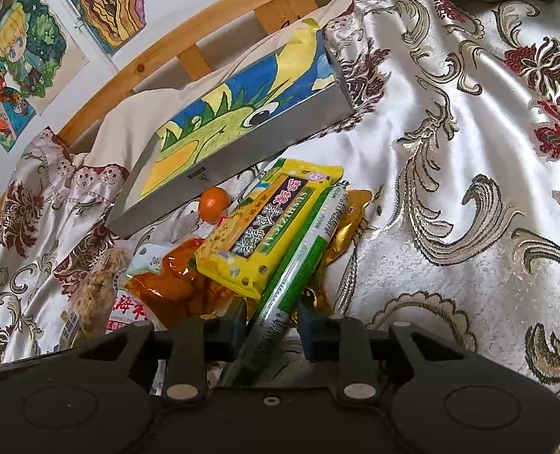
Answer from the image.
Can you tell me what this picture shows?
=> A black gripper reaches toward a pile of packaged snacks and a small orange fruit on a silvery patterned cloth, with a colourfully painted box-like panel behind them.
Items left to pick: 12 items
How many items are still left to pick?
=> 12 items are left.
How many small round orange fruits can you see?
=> There is one small round orange fruit.
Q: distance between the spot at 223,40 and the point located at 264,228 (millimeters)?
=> Approx. 552 millimeters.
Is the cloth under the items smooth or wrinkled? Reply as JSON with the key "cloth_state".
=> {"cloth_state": "wrinkled"}
